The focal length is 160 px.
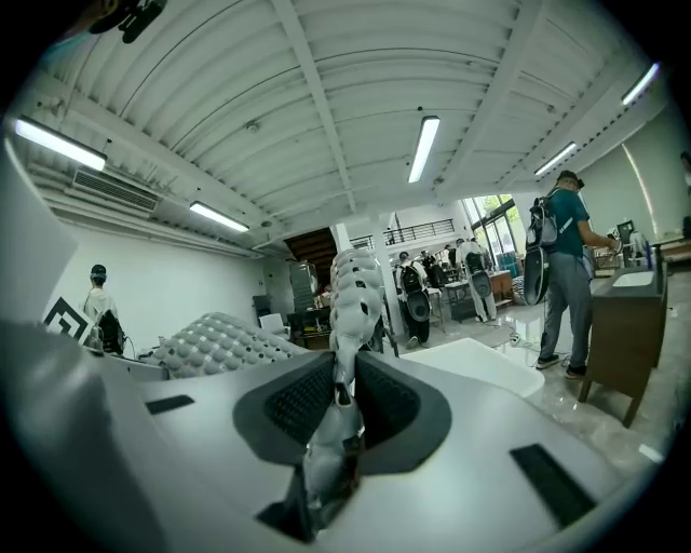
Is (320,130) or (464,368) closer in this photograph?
(464,368)

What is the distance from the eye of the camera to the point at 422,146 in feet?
4.928

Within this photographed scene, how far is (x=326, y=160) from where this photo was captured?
1.927 meters

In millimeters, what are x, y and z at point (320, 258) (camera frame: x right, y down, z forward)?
(-763, -415, 4527)

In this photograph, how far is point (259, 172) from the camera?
1.821 meters

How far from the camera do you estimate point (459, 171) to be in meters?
2.172

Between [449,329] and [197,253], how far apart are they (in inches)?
201.65

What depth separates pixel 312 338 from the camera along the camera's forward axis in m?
3.347

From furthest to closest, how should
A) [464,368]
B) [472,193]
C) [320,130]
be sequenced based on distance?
1. [472,193]
2. [320,130]
3. [464,368]

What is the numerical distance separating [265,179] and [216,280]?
2496 mm

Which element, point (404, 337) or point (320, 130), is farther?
point (404, 337)

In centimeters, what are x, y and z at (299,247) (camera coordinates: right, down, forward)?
(-128.7, -69.1, 427.5)

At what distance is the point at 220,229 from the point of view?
287.1 centimetres

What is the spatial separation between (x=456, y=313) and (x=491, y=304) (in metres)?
0.752

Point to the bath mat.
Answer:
(352,291)

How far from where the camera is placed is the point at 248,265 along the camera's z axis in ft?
13.560

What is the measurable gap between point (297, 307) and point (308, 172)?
2816mm

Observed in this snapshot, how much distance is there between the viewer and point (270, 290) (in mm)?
4656
